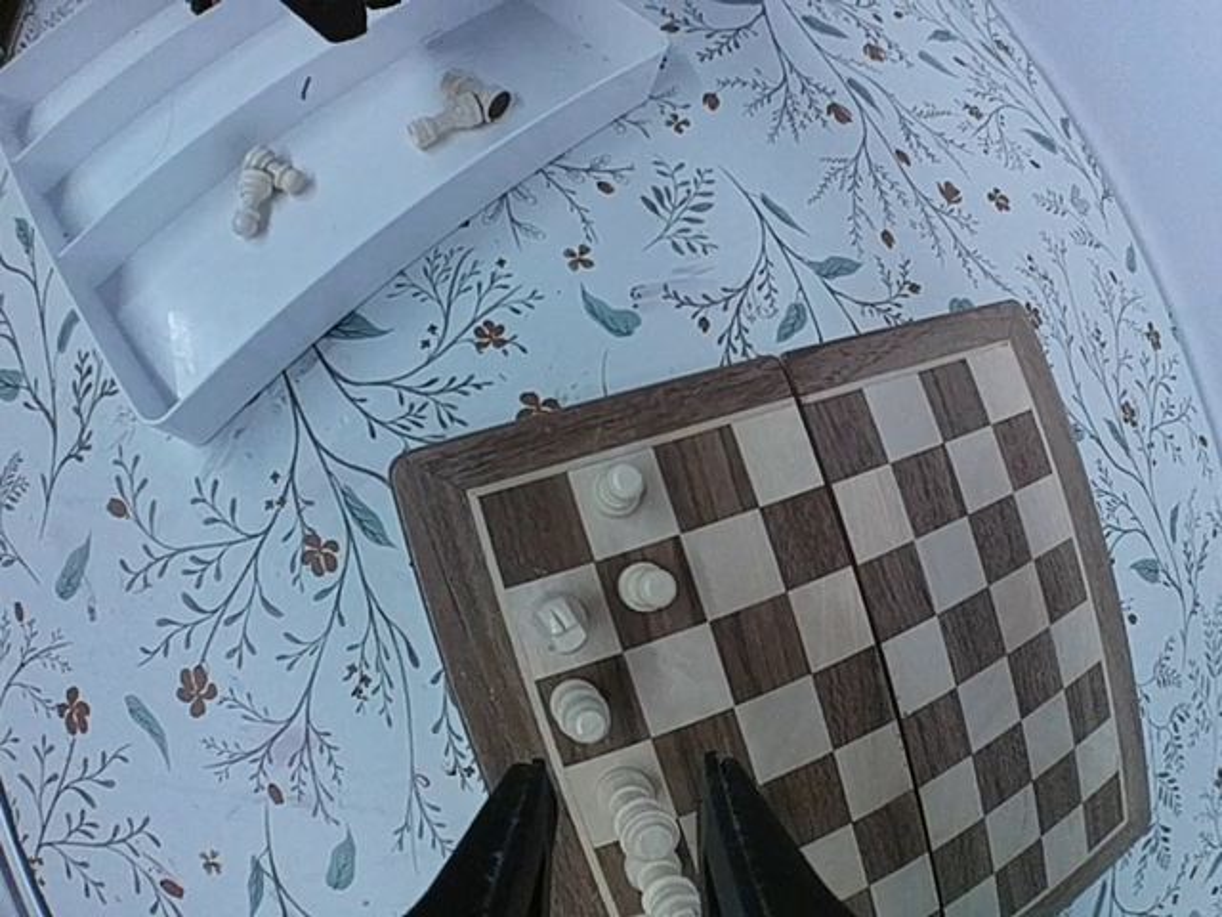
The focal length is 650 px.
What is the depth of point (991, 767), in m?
0.212
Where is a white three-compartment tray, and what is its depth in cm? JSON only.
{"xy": [134, 113], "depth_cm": 23.7}
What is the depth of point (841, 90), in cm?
30.9
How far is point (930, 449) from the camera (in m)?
0.237
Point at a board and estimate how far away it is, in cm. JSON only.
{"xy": [892, 631], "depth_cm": 21.8}
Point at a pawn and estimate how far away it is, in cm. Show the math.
Location: (646, 587)
Edge pixels: (627, 567), (666, 607)
Span in pixels = √((666 − 627)² + (607 − 567)²) = 56 px
Actual span ≈ 1.8 cm
Distance from the camera = focal length × actual span / span in pixels = 650 × 1.8 / 56 = 20.9 cm
